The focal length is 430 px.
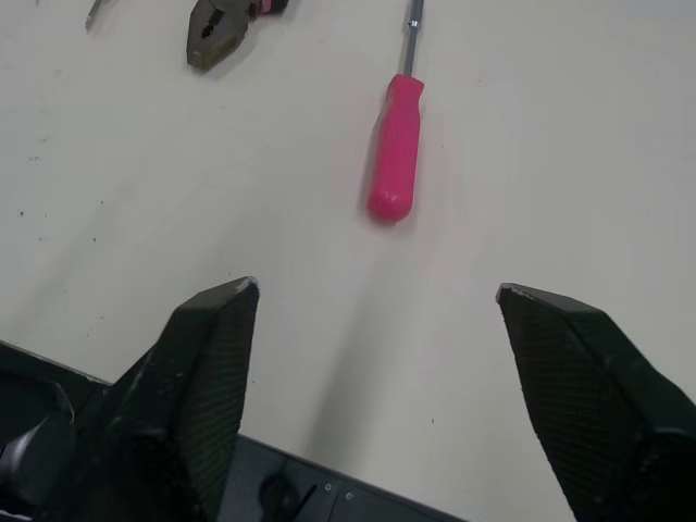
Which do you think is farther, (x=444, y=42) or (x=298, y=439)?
(x=444, y=42)

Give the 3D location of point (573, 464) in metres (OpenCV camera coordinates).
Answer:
(0.038, 0.033, 0.071)

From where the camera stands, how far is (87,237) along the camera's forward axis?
0.549 ft

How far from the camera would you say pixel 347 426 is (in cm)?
16.5

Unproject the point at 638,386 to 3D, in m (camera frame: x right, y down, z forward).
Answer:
(0.042, 0.017, 0.060)

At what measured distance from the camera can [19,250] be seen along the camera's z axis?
0.523 feet

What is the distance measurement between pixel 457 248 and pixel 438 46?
14.0 centimetres

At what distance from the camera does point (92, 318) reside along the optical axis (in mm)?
157

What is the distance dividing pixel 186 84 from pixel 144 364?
0.601 feet

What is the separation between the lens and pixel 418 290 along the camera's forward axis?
0.642ft

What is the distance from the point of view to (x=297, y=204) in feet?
0.647

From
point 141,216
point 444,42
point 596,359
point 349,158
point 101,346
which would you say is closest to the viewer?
point 596,359

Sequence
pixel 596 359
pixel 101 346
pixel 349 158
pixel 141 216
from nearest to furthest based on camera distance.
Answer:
1. pixel 596 359
2. pixel 101 346
3. pixel 141 216
4. pixel 349 158

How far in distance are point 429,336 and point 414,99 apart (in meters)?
0.123

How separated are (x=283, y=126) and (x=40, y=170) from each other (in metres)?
0.106

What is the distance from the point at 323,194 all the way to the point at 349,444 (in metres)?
0.111

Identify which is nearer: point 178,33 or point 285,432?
point 285,432

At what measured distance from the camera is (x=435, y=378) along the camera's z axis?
0.591ft

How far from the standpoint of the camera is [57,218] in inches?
6.58

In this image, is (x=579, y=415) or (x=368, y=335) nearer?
(x=579, y=415)

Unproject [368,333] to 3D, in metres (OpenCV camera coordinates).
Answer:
(0.008, 0.028, 0.182)

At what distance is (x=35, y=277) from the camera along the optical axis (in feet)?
0.516

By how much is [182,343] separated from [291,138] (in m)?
0.163
